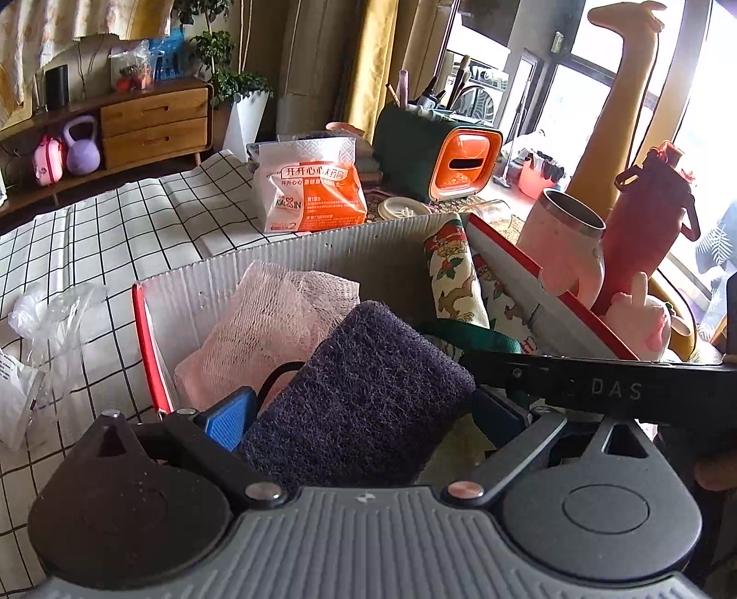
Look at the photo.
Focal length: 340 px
Prompt: Locate a black-and-white checked cloth and estimate the distance from the camera (metres).
Response: column 92, row 221, 0.363 metres

Prompt: Pick the farther one: the red bottle or the surface at column 349, row 417.
Response: red bottle

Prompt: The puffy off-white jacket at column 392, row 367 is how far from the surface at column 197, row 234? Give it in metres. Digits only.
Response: Not found

